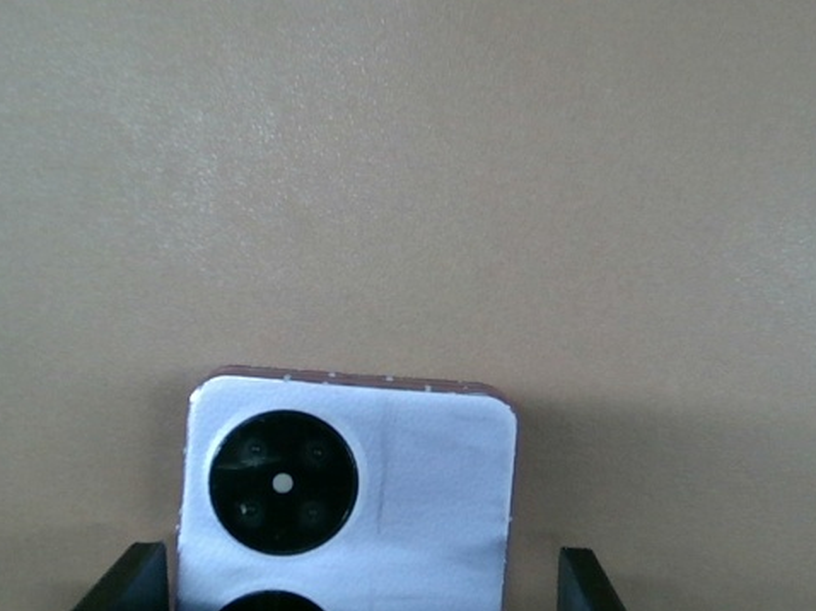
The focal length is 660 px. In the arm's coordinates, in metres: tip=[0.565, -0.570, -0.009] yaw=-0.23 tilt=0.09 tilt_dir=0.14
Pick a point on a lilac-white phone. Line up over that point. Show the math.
Lilac-white phone: pixel (352, 550)
Going straight down, the gripper lands at: (365, 561)
Offset right in the picture: about -0.002 m
Offset up in the picture: about 0.014 m
Picture right, in the arm's axes = (cos(yaw), sin(yaw)) = (cos(-0.23), sin(-0.23)) = (0.974, -0.228)
Picture up, in the arm's axes = (-sin(yaw), cos(yaw)) = (0.228, 0.974)
Move = offset right * picture right + offset up * picture up = -0.002 * (0.974, -0.228) + 0.014 * (0.228, 0.974) = (0.001, 0.014) m
Target = tip + move = (0.565, -0.570) + (0.001, 0.014) = (0.566, -0.556) m
Distance to move = sqrt(0.001^2 + 0.014^2) = 0.014 m
Lined up before the move (within 0.02 m)? 0.014 < 0.02, so yes
